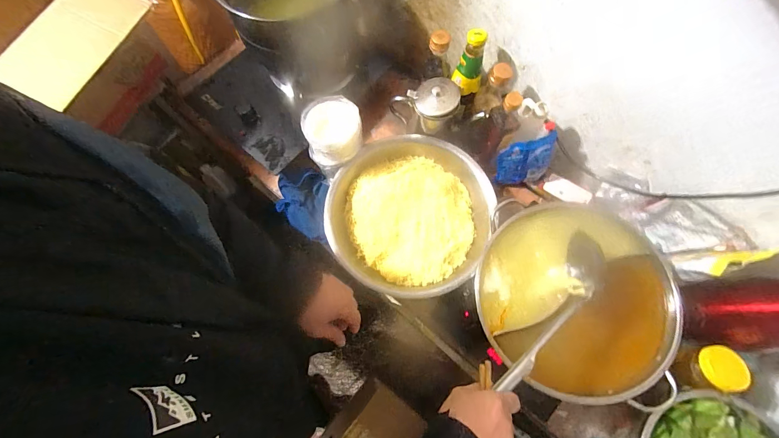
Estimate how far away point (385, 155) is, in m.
0.689
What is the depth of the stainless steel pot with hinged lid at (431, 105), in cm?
74.3
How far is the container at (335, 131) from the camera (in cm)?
73.0
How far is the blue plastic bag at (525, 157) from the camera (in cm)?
75.3
